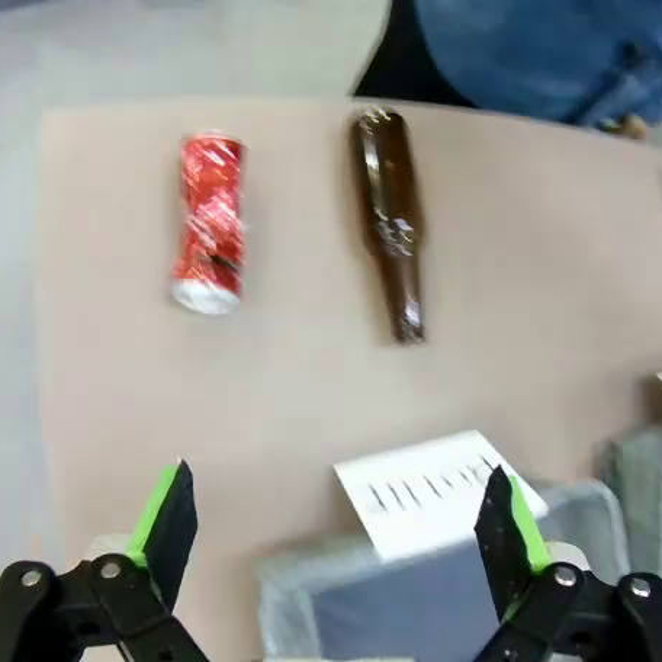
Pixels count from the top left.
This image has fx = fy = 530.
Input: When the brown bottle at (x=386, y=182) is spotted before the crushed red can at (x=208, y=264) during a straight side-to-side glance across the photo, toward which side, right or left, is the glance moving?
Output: left
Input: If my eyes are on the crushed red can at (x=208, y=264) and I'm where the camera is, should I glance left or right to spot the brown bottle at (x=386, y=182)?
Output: right
